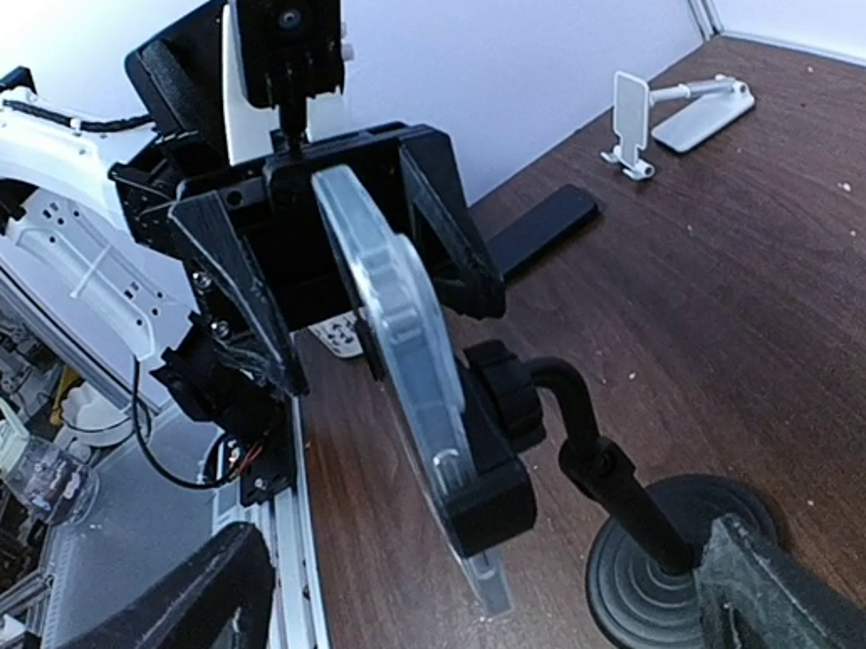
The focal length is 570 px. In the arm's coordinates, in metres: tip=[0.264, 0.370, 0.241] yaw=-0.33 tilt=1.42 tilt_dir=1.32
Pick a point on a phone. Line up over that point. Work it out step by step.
Phone: at (396, 324)
Where the gripper would land: below the image
Gap right in the image: about -0.001 m
Gap up in the image: about 0.033 m
Image right, in the arm's axes = (cos(yaw), sin(yaw)) = (cos(-0.33), sin(-0.33)) = (0.946, -0.324)
Image up, in the arm's axes = (-sin(yaw), cos(yaw)) = (0.324, 0.946)
Move = gap right * image right + gap up * image up = -0.001 * (0.946, -0.324) + 0.033 * (0.324, 0.946) = (0.010, 0.032) m
Target = tip + move = (0.264, 0.370) + (0.010, 0.032) = (0.274, 0.402) m
Length of the move = sqrt(0.010^2 + 0.032^2) = 0.034 m
Already lined up (within 0.02 m)? 0.034 >= 0.02, so no
